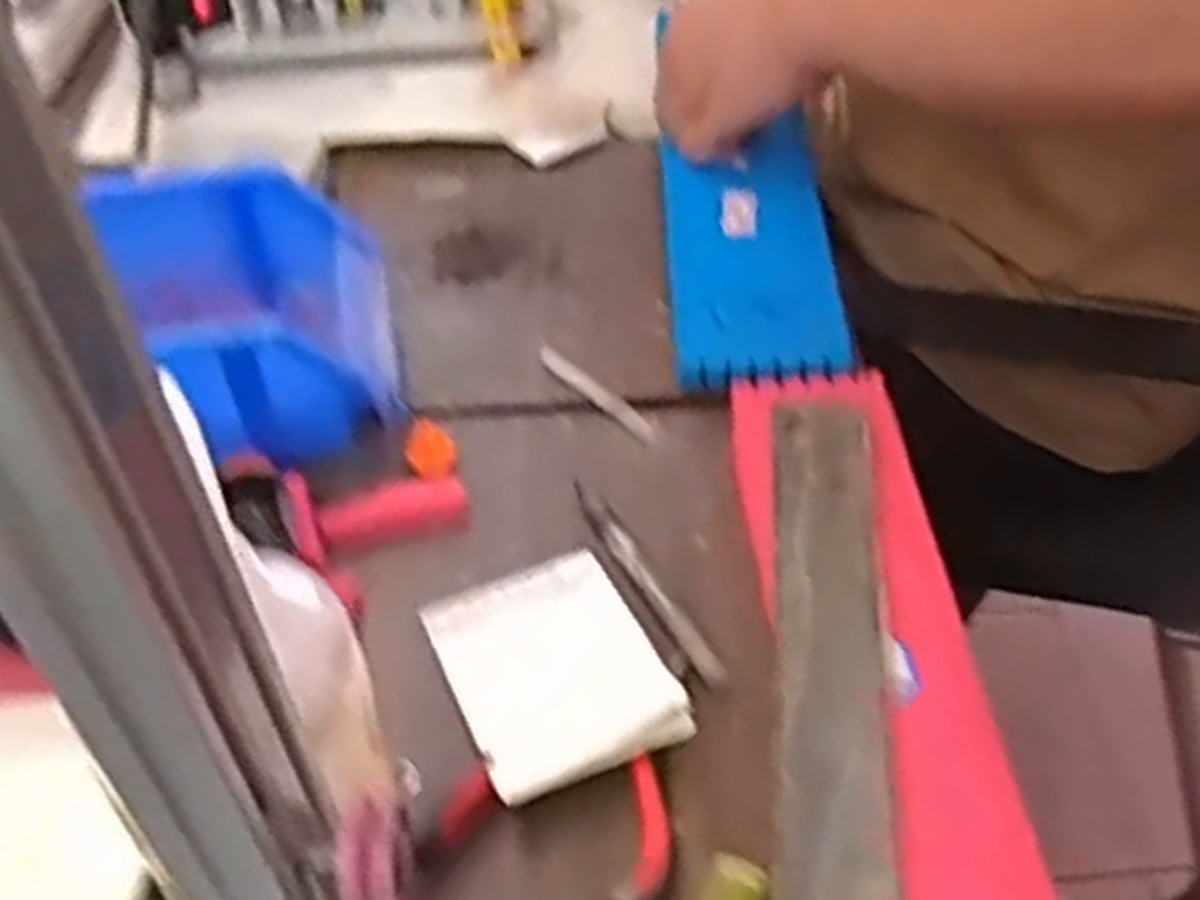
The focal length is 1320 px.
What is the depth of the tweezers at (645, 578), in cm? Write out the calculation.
Edge pixels: (574, 488), (718, 689)
Physical span parallel to the image plane: about 9.9 cm
Span in the image = sqrt((718 - 574)^2 + (689 - 488)^2) = 247 px
Distance = focal length * physical span / span in the image = 1320 * 9.9 / 247 = 52.9 cm
